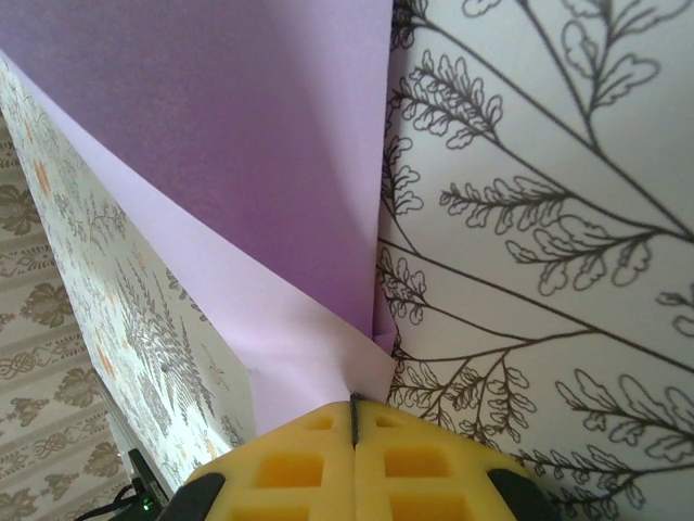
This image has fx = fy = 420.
Comparing pixel (384,131) and pixel (342,383), the smaller distance from the camera belongs to pixel (384,131).
Along the camera's viewing axis, pixel (407,462) is 71 mm out.
Between pixel (335,232) and pixel (98,292), the object deeper in the scene is pixel (98,292).
